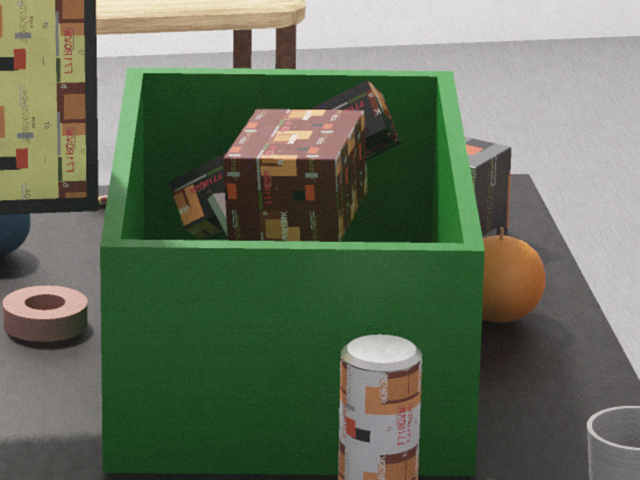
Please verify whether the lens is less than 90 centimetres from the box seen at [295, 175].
No.

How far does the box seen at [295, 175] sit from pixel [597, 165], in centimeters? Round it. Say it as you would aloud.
Two hundred fifty-eight centimetres.

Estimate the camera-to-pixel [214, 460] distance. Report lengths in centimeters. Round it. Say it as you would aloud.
Two hundred one centimetres.

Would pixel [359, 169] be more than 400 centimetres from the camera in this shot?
No.

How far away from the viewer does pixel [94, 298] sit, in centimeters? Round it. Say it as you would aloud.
Two hundred thirty centimetres.

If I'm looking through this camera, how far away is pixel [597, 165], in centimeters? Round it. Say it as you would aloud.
Four hundred sixty-two centimetres.

